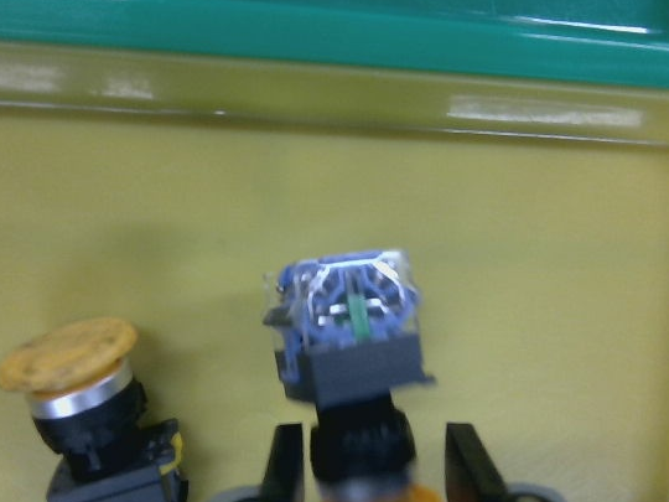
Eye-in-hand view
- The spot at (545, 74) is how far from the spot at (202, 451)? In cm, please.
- 16.8 centimetres
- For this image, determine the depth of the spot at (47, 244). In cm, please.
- 18.3 centimetres
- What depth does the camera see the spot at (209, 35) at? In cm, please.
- 15.3 centimetres
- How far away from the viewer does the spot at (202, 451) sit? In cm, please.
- 20.2 centimetres
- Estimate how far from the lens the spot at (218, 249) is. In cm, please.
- 19.3 centimetres
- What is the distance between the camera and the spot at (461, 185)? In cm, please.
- 20.6 centimetres
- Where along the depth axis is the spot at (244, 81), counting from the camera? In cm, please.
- 16.7 centimetres
